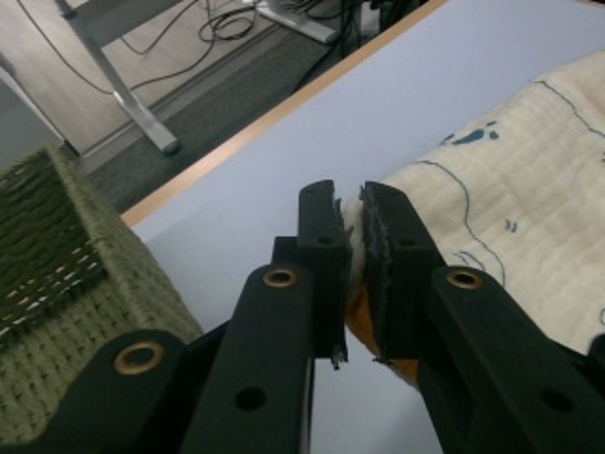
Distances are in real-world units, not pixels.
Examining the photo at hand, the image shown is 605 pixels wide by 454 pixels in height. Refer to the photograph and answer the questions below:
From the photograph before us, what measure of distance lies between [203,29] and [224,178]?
5.959 ft

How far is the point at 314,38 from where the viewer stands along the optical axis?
63.78 inches

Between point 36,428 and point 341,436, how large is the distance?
8.06 inches

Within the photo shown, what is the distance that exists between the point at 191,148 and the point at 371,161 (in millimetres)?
1196

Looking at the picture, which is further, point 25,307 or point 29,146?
point 29,146

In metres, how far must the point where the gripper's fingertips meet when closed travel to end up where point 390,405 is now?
0.17

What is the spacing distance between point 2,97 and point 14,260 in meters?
1.31

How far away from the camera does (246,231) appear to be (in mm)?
338

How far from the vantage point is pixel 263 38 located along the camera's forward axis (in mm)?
1763

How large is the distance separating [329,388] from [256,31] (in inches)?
72.50

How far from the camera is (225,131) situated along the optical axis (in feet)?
4.78

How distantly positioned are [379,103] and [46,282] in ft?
1.06

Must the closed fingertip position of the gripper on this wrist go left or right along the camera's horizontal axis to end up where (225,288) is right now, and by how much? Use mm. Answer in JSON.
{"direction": "left", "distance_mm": 72}

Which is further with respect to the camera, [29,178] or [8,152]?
[8,152]

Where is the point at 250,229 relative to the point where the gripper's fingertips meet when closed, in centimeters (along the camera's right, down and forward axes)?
(-5.7, 0.0, 22.9)

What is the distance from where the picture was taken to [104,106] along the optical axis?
1709mm

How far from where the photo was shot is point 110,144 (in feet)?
5.08

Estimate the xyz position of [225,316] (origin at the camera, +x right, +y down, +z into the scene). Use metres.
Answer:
(-0.055, 0.065, 0.298)

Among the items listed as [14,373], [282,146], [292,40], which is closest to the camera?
[14,373]

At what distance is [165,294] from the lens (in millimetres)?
259

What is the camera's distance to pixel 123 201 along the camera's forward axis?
1363mm

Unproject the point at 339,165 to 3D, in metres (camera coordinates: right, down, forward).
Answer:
(0.032, -0.054, 0.357)

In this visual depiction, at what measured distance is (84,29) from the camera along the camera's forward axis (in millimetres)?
1386

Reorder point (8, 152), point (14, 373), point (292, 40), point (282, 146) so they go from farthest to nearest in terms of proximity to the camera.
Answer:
point (292, 40) → point (8, 152) → point (282, 146) → point (14, 373)

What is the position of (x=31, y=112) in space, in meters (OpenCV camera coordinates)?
(-0.890, -0.376, 1.381)

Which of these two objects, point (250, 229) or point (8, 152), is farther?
point (8, 152)

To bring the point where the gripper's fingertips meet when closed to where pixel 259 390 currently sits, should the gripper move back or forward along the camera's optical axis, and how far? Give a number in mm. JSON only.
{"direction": "back", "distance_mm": 57}
